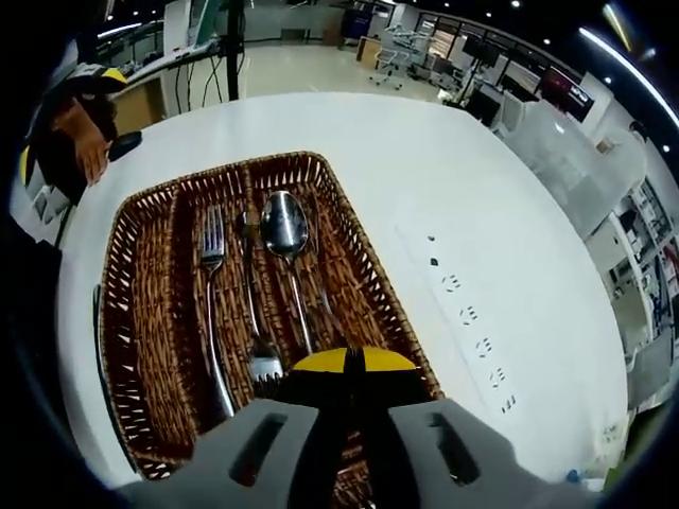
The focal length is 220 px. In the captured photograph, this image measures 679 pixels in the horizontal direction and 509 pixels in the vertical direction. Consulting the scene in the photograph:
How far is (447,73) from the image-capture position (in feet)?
11.016

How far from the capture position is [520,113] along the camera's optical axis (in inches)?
41.18

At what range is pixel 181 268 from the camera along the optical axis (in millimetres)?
163

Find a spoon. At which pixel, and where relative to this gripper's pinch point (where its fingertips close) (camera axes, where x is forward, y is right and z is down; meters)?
(284, 249), offset (0.066, -0.071, -0.053)

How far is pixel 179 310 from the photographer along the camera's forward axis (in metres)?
0.139

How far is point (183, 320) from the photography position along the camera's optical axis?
0.139 metres

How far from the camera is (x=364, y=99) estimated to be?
1.581 feet

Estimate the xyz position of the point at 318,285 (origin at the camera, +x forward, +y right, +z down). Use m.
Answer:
(0.198, -0.030, 0.035)

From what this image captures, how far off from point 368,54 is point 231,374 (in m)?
4.972

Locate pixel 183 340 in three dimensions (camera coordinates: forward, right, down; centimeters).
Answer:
(12.7, -13.2, 7.3)

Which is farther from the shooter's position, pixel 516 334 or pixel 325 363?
pixel 516 334

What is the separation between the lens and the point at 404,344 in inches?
5.87

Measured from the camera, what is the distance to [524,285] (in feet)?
0.835

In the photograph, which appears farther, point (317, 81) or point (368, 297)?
point (317, 81)

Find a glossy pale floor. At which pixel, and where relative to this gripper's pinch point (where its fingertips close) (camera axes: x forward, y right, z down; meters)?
[308, 66], offset (2.862, -0.791, -3.294)

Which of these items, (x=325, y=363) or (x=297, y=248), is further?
(x=297, y=248)

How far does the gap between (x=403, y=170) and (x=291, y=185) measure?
0.175 m

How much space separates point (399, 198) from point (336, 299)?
0.164 meters

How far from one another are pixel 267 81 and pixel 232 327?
3471mm
